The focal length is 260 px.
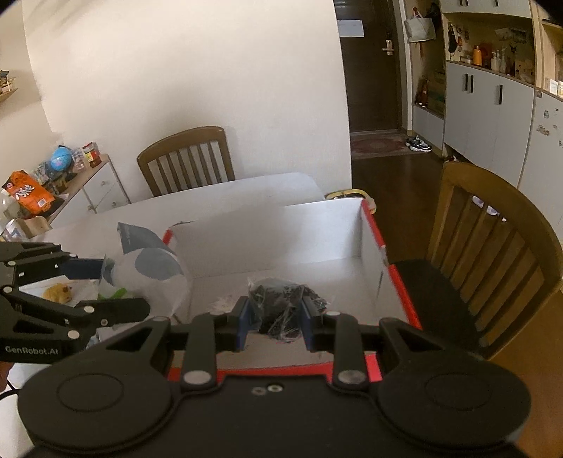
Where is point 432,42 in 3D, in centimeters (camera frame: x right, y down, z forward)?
(155.0, -196.3, 166.8)

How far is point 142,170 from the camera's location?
1.126 metres

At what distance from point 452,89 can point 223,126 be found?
6.352 ft

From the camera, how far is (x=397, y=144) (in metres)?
2.414

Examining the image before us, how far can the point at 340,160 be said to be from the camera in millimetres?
1323

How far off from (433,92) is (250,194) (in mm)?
2411

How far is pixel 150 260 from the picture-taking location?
0.172 meters

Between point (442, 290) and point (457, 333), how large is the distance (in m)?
0.148

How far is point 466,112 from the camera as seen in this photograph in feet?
4.944

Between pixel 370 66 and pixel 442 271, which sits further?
pixel 370 66

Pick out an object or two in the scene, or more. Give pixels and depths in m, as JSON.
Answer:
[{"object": "dark crinkled plastic wrapper", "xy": [282, 310], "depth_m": 0.134}]

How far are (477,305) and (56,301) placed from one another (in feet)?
3.398

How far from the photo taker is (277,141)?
124.4 cm

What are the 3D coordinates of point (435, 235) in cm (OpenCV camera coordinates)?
(49.0, -1.8, 69.5)

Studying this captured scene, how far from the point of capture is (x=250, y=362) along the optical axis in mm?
295

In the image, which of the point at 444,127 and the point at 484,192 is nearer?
the point at 484,192

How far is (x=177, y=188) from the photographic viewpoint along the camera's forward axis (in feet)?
4.170
